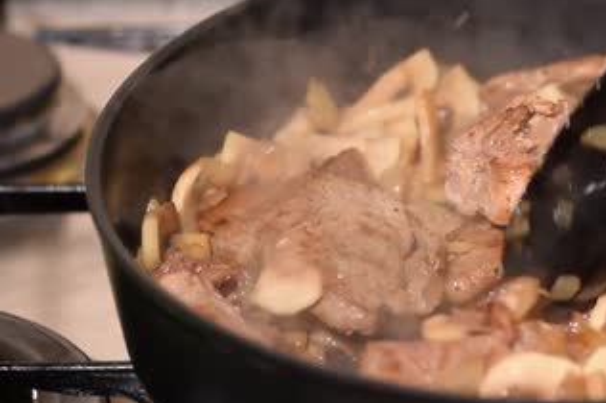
the mushroom slice located at (528, 377) distance from viewpoint: 59.4 cm.
width of the pork piece located at (342, 242): 5.3 cm.
spatial distance the mushroom slice located at (528, 377) to the pork piece located at (342, 242): 10.1 cm.
the pork piece located at (342, 242) estimated length: 7.6 cm.
